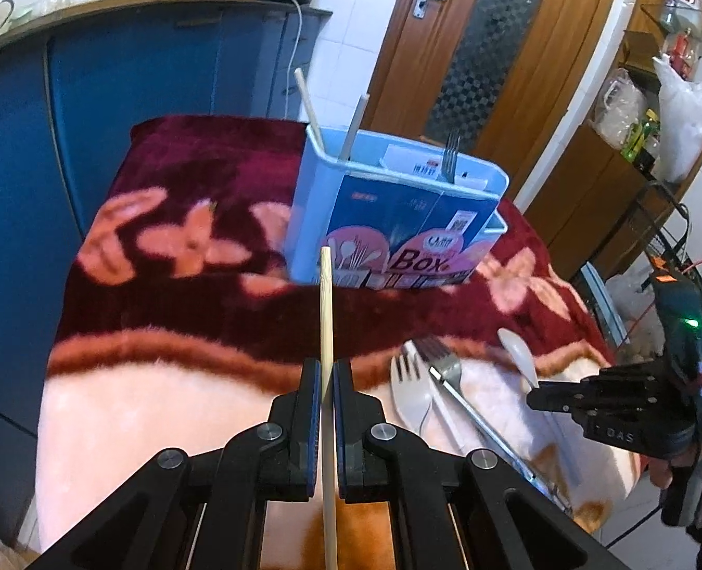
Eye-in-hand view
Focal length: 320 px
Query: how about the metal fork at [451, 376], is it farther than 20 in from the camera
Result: No
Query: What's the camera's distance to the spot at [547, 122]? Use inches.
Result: 44.8 in
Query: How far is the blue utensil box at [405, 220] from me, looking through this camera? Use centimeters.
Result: 21.3 cm
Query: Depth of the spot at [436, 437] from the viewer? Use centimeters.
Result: 19.8 cm
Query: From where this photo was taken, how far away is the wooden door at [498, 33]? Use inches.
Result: 36.6 in
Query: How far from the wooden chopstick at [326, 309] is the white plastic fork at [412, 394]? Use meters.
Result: 0.111 m
